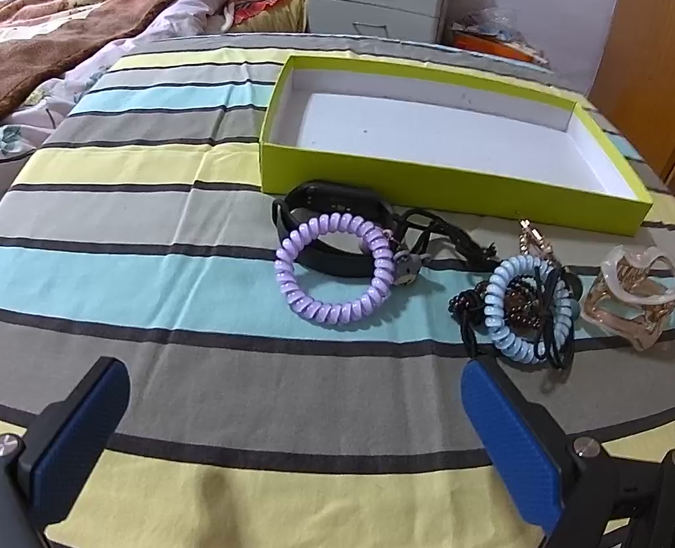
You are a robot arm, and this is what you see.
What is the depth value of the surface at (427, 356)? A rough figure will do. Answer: 17 cm or so.
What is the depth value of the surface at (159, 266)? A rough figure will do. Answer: 19 cm or so.
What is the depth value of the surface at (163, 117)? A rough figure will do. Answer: 28 cm or so.
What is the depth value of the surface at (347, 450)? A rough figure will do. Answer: 14 cm or so.
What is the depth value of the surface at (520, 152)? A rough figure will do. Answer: 29 cm or so.
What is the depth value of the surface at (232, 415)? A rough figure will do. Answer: 15 cm or so.
